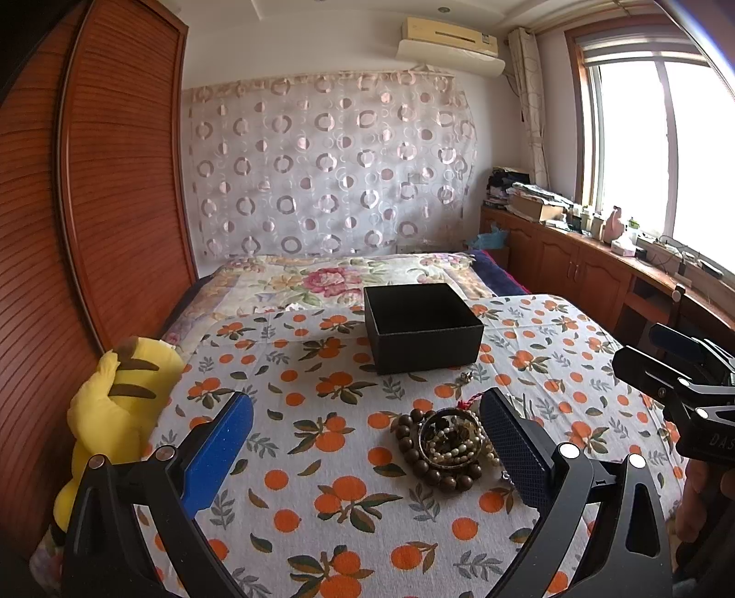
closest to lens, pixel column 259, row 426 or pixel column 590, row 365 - Pixel column 259, row 426
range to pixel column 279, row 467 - 214 mm
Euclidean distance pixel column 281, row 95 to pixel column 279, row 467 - 2280 mm
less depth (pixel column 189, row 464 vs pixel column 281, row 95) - Pixel column 189, row 464
